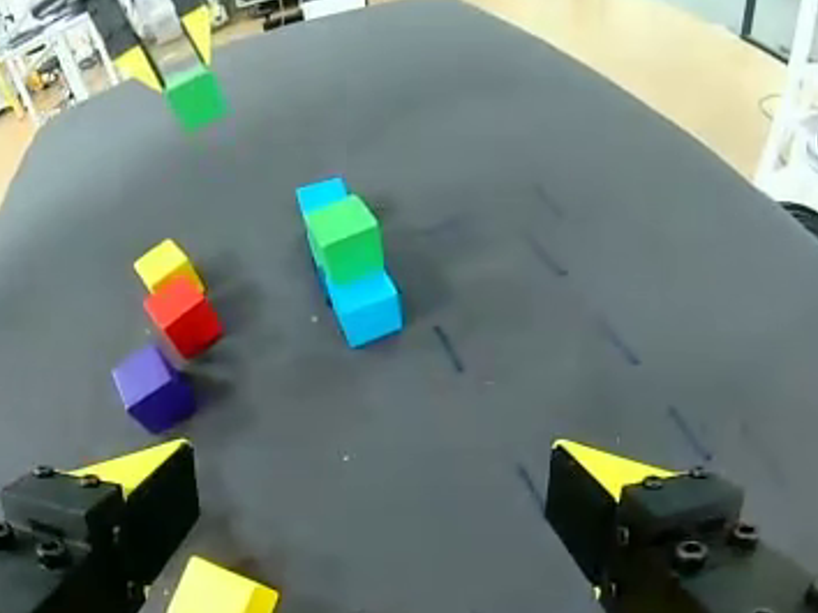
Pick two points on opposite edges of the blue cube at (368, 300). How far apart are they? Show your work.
Physical span ~ 3.3 cm
Edges: (335, 314), (397, 289)
Apparent span = sqrt((397 - 335)**2 + (314 - 289)**2) = 67 px
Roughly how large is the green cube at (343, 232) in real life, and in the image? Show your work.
Physical span ~ 4.0 cm
Edges: (330, 203), (362, 276)
Apparent span = sqrt((362 - 330)**2 + (276 - 203)**2) = 80 px
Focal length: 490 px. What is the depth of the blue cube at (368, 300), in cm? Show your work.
Depth = focal length * physical span / apparent span = 490 * 3.3 / 67 = 24.1 cm
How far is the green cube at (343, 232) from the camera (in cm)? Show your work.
Depth = focal length * physical span / apparent span = 490 * 4.0 / 80 = 24.5 cm
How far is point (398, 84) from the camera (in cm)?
46.8
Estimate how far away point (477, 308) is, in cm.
26.7
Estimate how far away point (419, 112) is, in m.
0.423
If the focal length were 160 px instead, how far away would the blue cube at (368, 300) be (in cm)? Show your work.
Depth = focal length * physical span / apparent span = 160 * 3.3 / 67 = 7.9 cm
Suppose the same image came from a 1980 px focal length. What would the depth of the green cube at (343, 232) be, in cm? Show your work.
Depth = focal length * physical span / apparent span = 1980 * 4.0 / 80 = 99.0 cm
